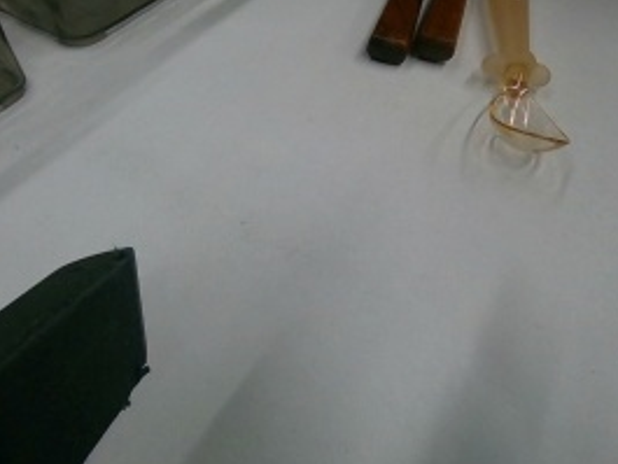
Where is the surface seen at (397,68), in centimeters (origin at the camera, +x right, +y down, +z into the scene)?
(3.7, -6.7, 20.5)

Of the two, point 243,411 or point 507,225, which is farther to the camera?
point 507,225

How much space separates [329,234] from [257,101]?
66mm

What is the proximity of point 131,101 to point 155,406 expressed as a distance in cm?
11.3

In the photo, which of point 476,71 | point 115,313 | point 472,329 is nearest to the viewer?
point 115,313

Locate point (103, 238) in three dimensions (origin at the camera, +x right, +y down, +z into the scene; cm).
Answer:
(-5.9, 0.2, 15.1)

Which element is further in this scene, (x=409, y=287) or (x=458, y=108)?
(x=458, y=108)

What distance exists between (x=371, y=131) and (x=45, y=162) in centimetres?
10.9

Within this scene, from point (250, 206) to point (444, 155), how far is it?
2.79 inches

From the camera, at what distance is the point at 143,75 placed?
0.643ft

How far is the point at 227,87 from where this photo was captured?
0.19 m

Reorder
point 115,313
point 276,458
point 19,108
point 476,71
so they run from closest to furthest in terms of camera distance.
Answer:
point 115,313, point 276,458, point 19,108, point 476,71

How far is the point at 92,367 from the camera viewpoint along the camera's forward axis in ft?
0.24

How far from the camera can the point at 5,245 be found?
0.15 m

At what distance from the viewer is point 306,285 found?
14.4 cm

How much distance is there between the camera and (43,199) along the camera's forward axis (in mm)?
159

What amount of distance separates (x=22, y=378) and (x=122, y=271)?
2.3cm

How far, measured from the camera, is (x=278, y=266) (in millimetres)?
147

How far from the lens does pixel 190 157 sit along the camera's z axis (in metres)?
0.17

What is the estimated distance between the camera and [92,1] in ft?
0.65

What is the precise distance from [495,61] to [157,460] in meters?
0.18

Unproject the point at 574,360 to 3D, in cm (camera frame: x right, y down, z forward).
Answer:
(7.2, 3.5, 13.3)

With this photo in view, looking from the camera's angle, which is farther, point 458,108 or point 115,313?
point 458,108
